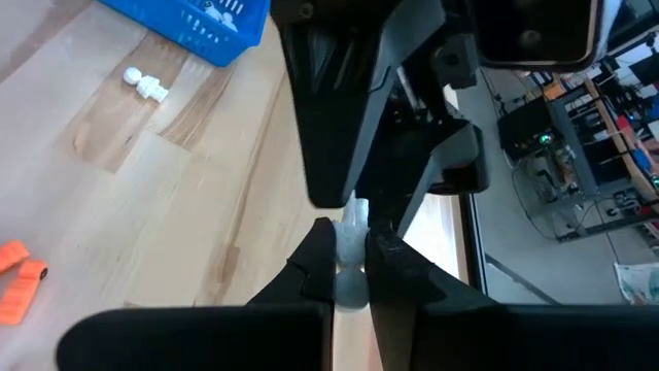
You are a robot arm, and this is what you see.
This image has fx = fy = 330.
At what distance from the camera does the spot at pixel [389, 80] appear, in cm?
Around 11 cm.
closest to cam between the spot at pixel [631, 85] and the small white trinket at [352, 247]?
The small white trinket at [352, 247].
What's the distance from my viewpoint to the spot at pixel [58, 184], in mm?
Around 223 mm.
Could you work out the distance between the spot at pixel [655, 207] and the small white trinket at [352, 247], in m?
Around 3.93 m.
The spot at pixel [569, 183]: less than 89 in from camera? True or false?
False.
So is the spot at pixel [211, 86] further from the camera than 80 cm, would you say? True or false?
False.
